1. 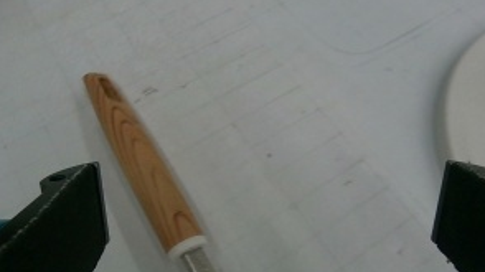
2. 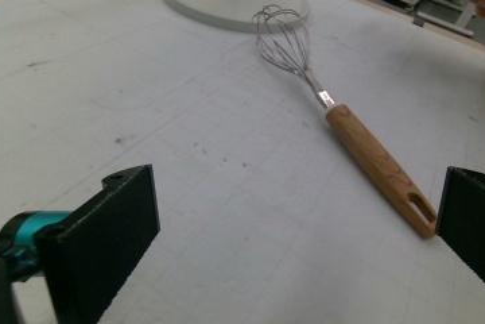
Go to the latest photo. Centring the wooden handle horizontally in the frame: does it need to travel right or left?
Left.

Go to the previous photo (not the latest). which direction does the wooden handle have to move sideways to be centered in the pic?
Right.

